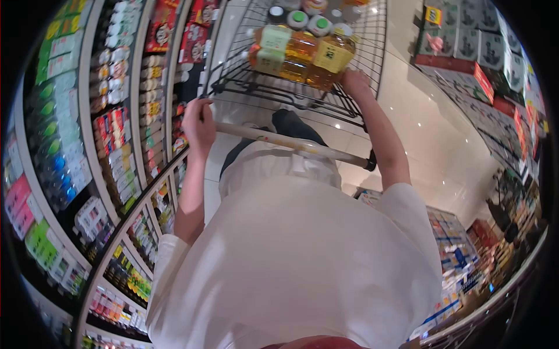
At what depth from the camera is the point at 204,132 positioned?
1.288ft

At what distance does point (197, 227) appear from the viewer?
1.336ft

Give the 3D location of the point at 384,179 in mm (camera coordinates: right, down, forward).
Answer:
(227, 7, 338)

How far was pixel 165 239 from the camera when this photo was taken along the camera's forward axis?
0.931 feet

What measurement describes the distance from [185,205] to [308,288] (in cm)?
34.6

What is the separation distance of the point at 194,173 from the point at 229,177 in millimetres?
125

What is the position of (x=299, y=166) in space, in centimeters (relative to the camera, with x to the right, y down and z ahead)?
(4.9, -2.4, 43.0)

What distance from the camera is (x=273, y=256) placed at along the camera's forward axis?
0.715 ft

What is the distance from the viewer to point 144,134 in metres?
0.696

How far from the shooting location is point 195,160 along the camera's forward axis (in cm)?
40.7

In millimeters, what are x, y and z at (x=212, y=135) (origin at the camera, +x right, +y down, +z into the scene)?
(-159, -97, 406)

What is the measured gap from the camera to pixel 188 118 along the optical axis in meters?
0.382

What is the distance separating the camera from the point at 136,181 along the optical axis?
676 millimetres

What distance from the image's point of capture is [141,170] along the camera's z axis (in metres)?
0.674
